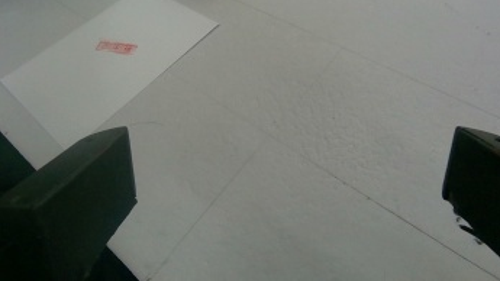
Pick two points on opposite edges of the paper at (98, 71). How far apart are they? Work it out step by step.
Real span ≈ 14.8 cm
Endpoints: (32, 115), (191, 10)
Span in pixels = √((191 − 32)² + (115 − 10)²) = 191 px
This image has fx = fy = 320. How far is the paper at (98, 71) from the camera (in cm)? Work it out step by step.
Distance from the camera = focal length × real span / span in pixels = 320 × 14.8 / 191 = 24.8 cm
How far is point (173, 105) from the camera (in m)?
0.22
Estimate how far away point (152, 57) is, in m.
0.25
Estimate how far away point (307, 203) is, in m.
0.18
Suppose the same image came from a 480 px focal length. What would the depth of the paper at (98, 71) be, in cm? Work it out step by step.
Distance from the camera = focal length × real span / span in pixels = 480 × 14.8 / 191 = 37.2 cm
